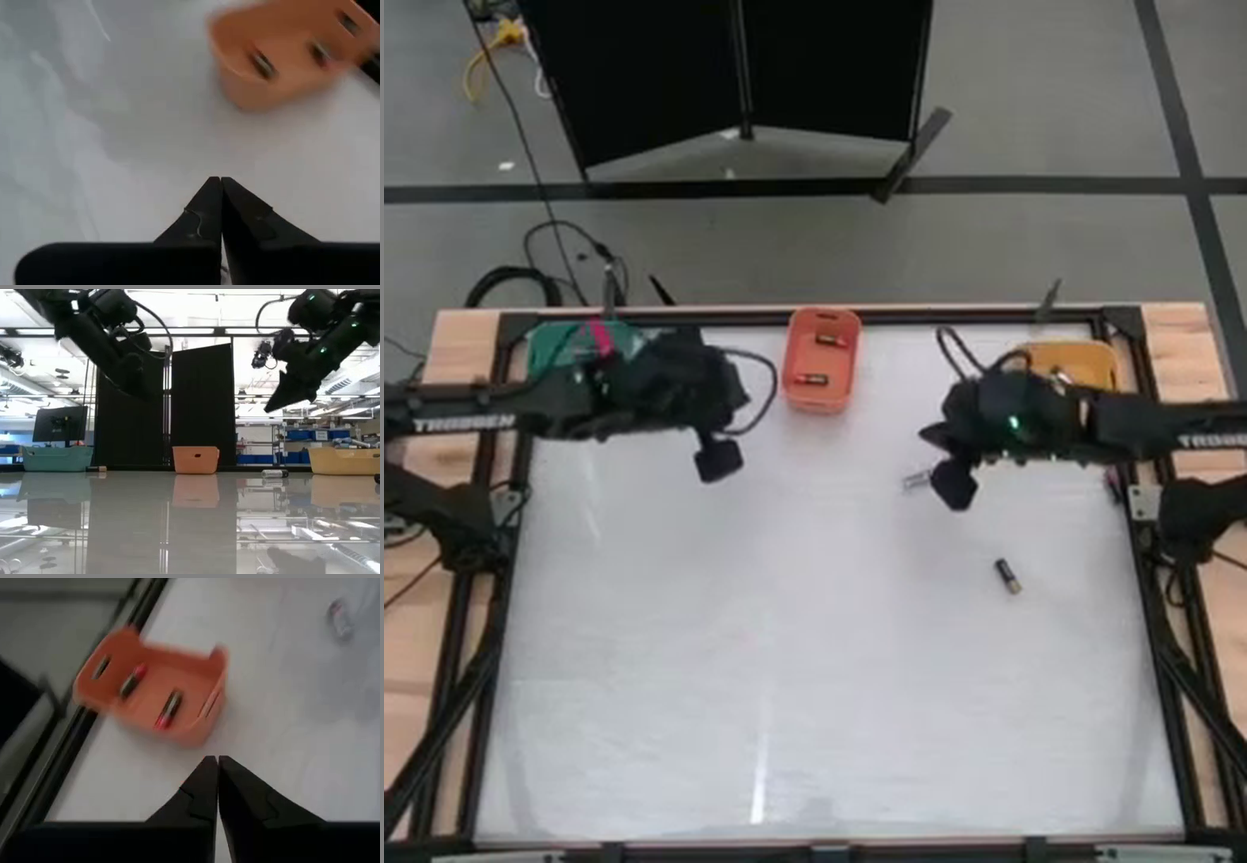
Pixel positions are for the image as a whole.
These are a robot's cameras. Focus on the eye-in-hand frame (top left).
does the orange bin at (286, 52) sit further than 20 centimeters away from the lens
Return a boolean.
true
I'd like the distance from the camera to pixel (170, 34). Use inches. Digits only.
13.2
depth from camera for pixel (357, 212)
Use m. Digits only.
0.212
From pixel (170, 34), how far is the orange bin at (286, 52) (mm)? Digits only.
147
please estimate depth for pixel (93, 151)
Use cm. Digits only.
25.8
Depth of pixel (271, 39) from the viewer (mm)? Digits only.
309
